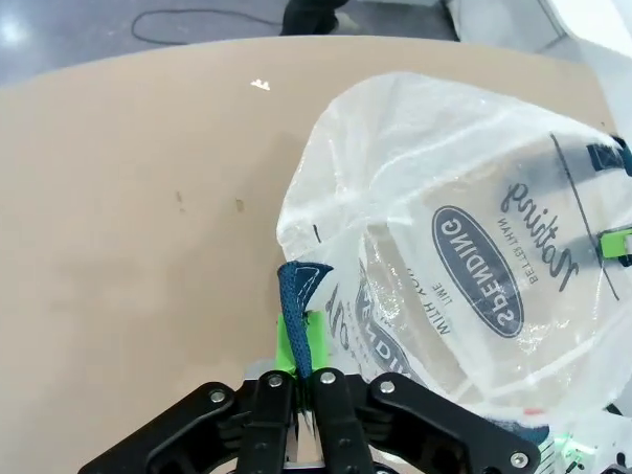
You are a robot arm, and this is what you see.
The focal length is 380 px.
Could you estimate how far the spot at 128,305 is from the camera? ~319 mm.
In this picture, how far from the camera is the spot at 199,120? ~365 mm.
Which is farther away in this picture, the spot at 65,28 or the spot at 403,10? The spot at 403,10.
